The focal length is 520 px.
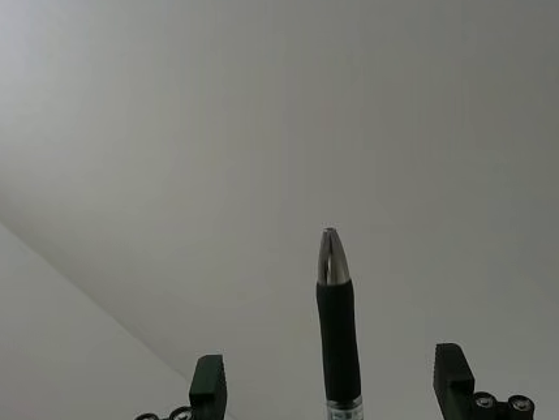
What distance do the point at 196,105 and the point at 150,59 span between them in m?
0.044

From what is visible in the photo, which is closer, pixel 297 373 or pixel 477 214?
pixel 477 214

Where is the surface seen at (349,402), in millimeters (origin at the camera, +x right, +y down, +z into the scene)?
(21, 58, 152)

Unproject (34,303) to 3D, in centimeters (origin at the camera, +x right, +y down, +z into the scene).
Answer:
(-33.7, 12.9, 73.1)

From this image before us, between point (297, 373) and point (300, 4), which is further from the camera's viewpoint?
point (297, 373)

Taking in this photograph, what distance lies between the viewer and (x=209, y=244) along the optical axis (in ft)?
1.663

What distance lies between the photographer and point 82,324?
747mm

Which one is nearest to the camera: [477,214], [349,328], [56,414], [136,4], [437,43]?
[349,328]

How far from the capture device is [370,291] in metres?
0.419

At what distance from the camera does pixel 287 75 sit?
1.020 feet

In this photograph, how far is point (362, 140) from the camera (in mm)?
316

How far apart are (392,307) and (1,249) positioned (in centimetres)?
57.2

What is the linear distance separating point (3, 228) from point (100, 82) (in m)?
0.424

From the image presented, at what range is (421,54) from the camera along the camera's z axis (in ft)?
0.841

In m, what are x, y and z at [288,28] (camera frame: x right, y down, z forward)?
(0.006, -0.101, 0.287)

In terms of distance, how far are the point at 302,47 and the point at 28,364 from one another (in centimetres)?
61.8

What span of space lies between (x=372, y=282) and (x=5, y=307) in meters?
0.543

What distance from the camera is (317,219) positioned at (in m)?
0.394

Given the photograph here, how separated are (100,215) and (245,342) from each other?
222 mm

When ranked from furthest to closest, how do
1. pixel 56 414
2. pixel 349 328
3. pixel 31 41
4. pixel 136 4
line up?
pixel 56 414 > pixel 31 41 > pixel 136 4 > pixel 349 328

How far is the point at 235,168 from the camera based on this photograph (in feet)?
1.325

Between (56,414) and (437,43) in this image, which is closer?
(437,43)

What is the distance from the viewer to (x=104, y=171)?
517 millimetres
